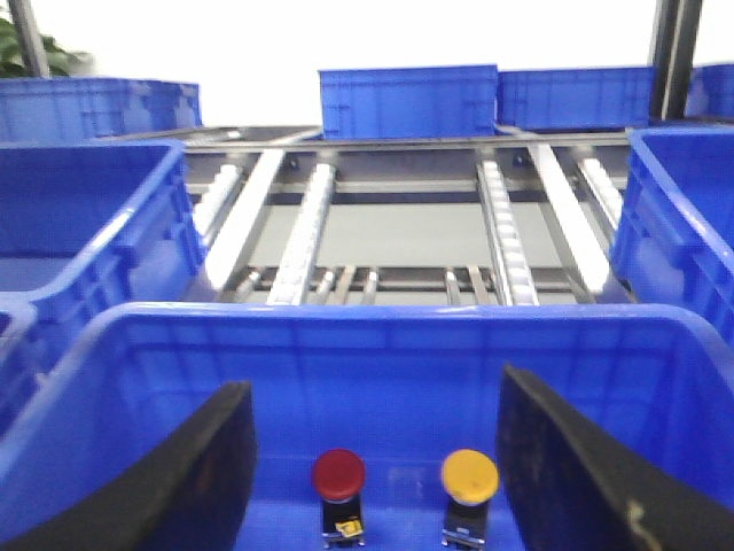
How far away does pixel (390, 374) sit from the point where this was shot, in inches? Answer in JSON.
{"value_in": 17.0}

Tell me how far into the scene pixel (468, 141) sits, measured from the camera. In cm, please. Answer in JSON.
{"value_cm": 105.8}

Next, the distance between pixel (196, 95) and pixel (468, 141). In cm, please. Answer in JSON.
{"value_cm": 120.4}

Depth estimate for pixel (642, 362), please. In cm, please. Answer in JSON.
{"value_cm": 40.9}

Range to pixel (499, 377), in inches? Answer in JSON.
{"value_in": 16.8}

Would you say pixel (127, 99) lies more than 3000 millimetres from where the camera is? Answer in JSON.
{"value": false}

